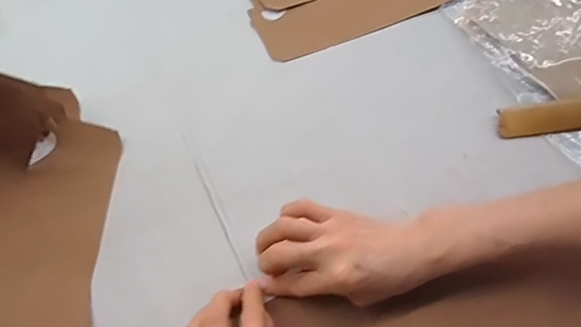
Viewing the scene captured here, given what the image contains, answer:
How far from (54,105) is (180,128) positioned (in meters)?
0.105

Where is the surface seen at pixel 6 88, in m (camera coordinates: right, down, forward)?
(-0.224, -0.059, 0.405)

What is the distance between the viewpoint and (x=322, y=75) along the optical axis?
474 mm

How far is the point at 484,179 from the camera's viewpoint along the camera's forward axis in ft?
1.393

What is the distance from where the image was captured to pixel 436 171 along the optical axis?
42.9cm

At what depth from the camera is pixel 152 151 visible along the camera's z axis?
1.503ft

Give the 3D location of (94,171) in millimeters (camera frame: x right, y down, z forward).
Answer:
(-177, 8, 453)

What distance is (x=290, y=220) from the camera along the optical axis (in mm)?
369

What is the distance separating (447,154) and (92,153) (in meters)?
0.331

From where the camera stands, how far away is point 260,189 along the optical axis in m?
0.438

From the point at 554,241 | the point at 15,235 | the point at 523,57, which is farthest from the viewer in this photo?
the point at 523,57

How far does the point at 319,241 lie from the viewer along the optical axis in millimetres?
358

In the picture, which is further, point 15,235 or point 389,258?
point 15,235

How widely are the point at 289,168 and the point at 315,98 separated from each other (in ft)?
0.253

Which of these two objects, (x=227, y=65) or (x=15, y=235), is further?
(x=227, y=65)

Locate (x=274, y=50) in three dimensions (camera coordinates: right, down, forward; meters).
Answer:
(-0.015, -0.117, 0.497)

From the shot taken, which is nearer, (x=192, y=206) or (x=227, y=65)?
(x=192, y=206)

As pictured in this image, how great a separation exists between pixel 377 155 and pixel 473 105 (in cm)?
11.3

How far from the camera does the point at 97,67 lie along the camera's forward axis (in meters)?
0.500

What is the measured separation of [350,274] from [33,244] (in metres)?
0.275

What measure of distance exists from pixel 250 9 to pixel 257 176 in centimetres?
19.6

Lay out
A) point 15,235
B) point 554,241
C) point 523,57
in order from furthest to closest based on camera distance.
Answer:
1. point 523,57
2. point 15,235
3. point 554,241

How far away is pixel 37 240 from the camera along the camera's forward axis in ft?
1.402
